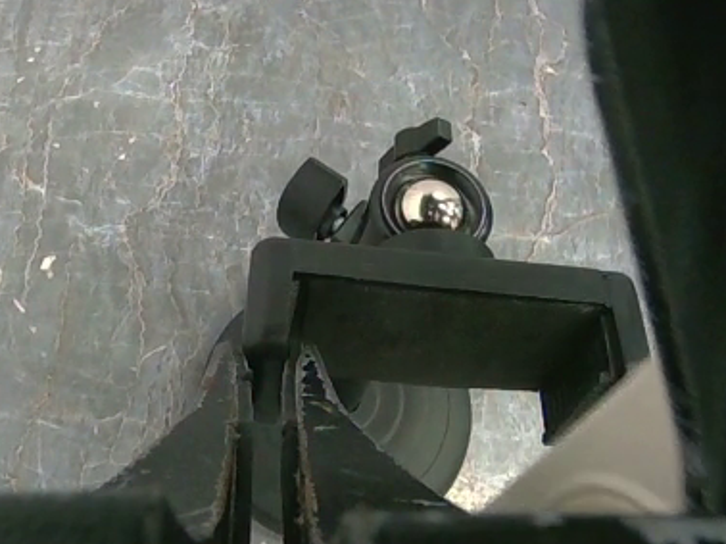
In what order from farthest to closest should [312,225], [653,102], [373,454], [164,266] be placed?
[164,266]
[312,225]
[373,454]
[653,102]

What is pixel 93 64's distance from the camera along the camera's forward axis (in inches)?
14.76

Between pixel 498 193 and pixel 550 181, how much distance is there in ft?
0.093

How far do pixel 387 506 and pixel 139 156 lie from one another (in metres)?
0.312

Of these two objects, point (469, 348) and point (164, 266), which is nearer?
point (469, 348)

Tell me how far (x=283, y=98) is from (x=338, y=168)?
49mm

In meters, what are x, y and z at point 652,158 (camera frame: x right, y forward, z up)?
(0.026, 0.072, 0.010)

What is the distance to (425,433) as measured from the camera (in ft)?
0.945

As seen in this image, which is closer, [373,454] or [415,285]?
[373,454]

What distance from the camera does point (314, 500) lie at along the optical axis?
0.076 metres

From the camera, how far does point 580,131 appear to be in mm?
401

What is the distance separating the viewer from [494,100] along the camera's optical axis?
40.2cm

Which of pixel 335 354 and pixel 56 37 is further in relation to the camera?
pixel 56 37

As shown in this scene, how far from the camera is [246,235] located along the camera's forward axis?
1.142ft

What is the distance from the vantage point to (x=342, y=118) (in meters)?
0.383

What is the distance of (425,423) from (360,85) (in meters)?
0.188

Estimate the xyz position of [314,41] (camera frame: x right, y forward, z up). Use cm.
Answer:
(-2.7, 40.1, 12.3)

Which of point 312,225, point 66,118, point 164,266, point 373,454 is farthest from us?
point 66,118

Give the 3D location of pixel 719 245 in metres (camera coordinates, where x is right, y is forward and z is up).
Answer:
(0.032, 0.071, 0.002)

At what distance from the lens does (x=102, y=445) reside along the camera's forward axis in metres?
0.299

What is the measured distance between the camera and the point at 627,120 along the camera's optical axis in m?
0.073

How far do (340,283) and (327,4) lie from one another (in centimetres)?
31.3

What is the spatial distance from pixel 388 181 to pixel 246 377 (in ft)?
0.210
